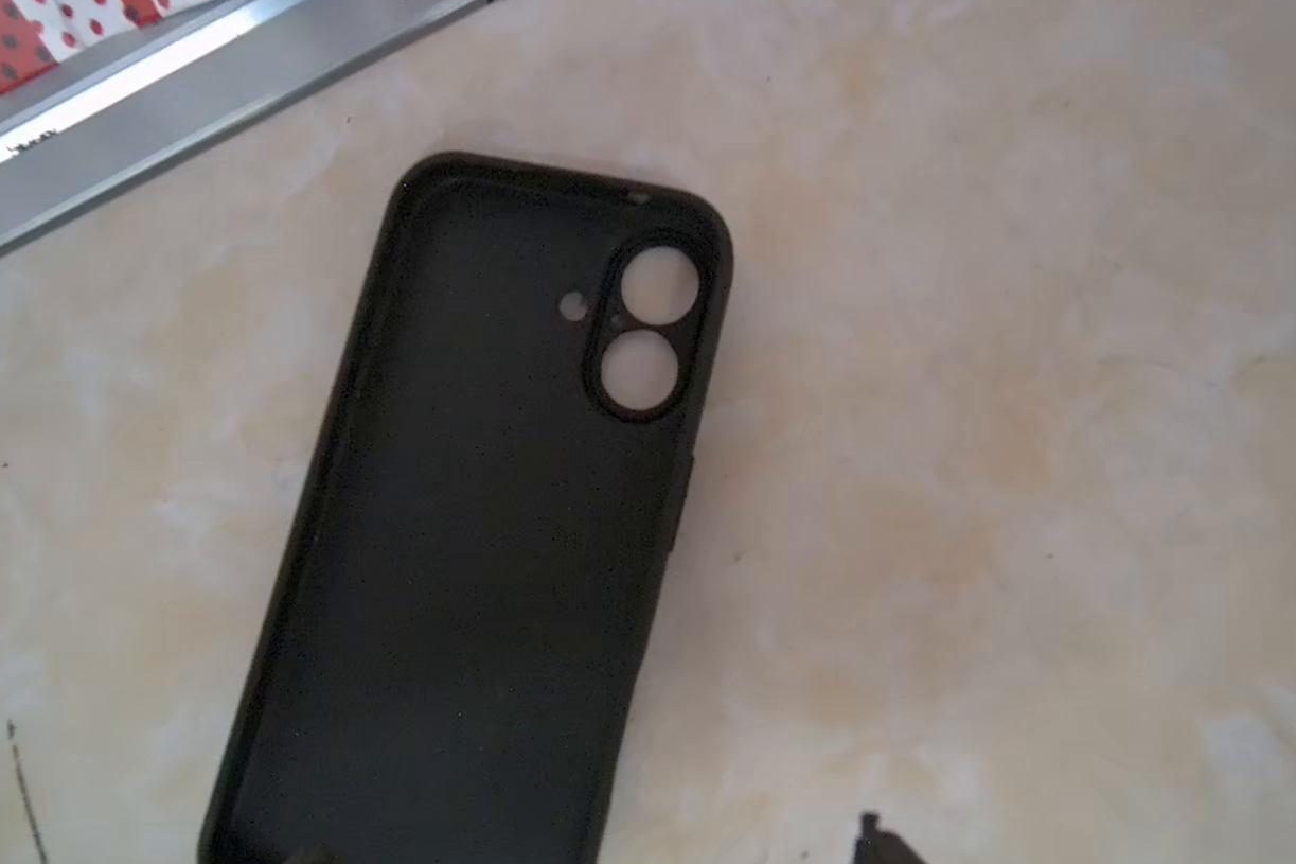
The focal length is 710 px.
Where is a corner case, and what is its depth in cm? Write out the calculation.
Location: (482, 578)
Endpoints: (293, 525), (652, 626)
Span in the image = √((652 − 293)² + (626 − 525)²) = 373 px
True span ≈ 7.5 cm
Distance = focal length × true span / span in the image = 710 × 7.5 / 373 = 14.3 cm
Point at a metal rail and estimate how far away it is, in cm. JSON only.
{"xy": [9, 170], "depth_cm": 18.6}
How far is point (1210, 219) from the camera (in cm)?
14.3
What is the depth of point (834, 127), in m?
0.153
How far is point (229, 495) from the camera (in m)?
0.154
